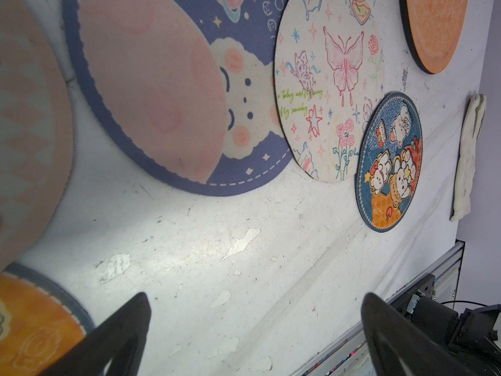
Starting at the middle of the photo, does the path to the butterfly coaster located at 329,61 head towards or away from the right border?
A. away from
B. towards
B.
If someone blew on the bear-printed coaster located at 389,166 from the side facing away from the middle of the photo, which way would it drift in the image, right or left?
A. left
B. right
A.
